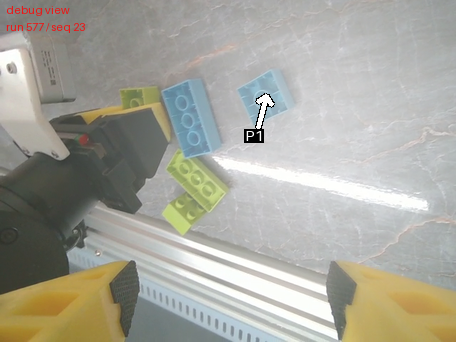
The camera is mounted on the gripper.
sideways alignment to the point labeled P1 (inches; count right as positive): 1.0
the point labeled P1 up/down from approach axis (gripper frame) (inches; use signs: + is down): -1.1
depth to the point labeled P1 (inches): 8.4
